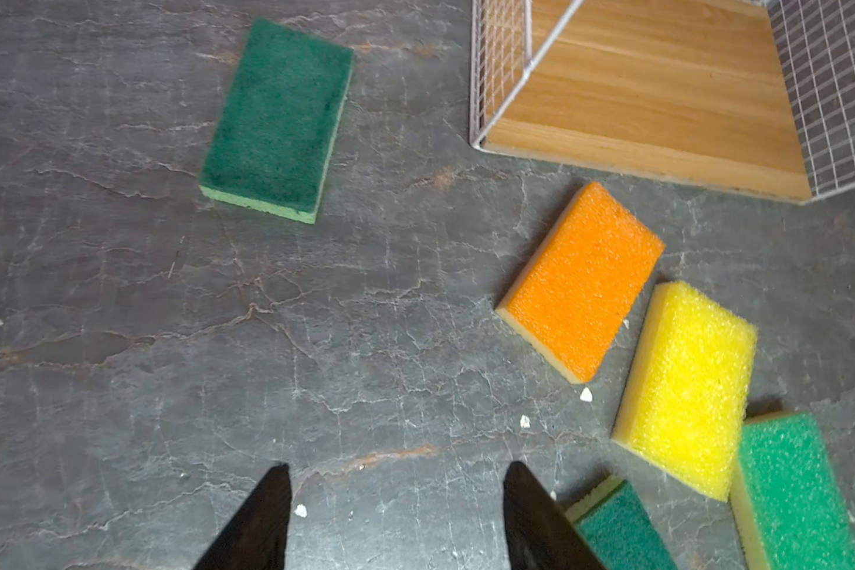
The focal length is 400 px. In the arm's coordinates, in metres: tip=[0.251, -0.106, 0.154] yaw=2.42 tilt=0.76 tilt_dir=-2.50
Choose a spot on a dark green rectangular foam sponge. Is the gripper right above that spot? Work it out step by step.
Dark green rectangular foam sponge: pixel (610, 520)
Spot straight below the gripper: (344, 423)
Offset right in the picture ≈ 0.153 m
Offset up in the picture ≈ -0.052 m
Picture right, in the arm's axes = (cos(yaw), sin(yaw)) = (cos(2.42), sin(2.42)) = (-0.751, 0.661)
Picture up, in the arm's axes = (-sin(yaw), cos(yaw)) = (-0.661, -0.751)
Move = offset right × picture right + offset up × picture up = 0.153 × (-0.751, 0.661) + (-0.052) × (-0.661, -0.751) = (-0.081, 0.140) m
New position = tip + move = (0.251, -0.106) + (-0.081, 0.140) = (0.170, 0.034) m
Distance to move = √((-0.081)² + 0.140²) = 0.162 m
Lined up (within 0.02 m)? 0.162 ≥ 0.02, so no
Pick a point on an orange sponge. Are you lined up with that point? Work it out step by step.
Orange sponge: pixel (567, 302)
Spot straight below the gripper: (344, 423)
Offset right in the picture ≈ 0.140 m
Offset up in the picture ≈ 0.067 m
Picture right, in the arm's axes = (cos(yaw), sin(yaw)) = (cos(2.42), sin(2.42)) = (-0.751, 0.661)
Picture up, in the arm's axes = (-sin(yaw), cos(yaw)) = (-0.661, -0.751)
Move = offset right × picture right + offset up × picture up = 0.140 × (-0.751, 0.661) + 0.067 × (-0.661, -0.751) = (-0.149, 0.042) m
New position = tip + move = (0.251, -0.106) + (-0.149, 0.042) = (0.102, -0.064) m
Distance to move = √((-0.149)² + 0.042²) = 0.155 m
Lined up (within 0.02 m)? 0.155 ≥ 0.02, so no
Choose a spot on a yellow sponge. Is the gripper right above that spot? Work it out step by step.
Yellow sponge: pixel (680, 417)
Spot straight below the gripper: (344, 423)
Offset right in the picture ≈ 0.211 m
Offset up in the picture ≈ -0.001 m
Picture right, in the arm's axes = (cos(yaw), sin(yaw)) = (cos(2.42), sin(2.42)) = (-0.751, 0.661)
Picture up, in the arm's axes = (-sin(yaw), cos(yaw)) = (-0.661, -0.751)
Move = offset right × picture right + offset up × picture up = 0.211 × (-0.751, 0.661) + (-0.001) × (-0.661, -0.751) = (-0.158, 0.140) m
New position = tip + move = (0.251, -0.106) + (-0.158, 0.140) = (0.093, 0.034) m
Distance to move = √((-0.158)² + 0.140²) = 0.211 m
Lined up (within 0.02 m)? 0.211 ≥ 0.02, so no
